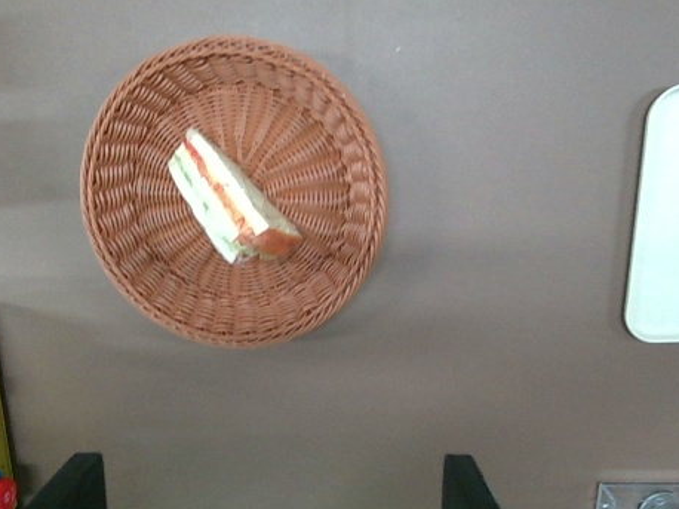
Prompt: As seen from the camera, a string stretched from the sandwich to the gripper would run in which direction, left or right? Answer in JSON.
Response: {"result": "right"}

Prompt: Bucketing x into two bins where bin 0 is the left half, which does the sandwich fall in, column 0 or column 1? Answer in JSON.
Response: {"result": "column 0"}

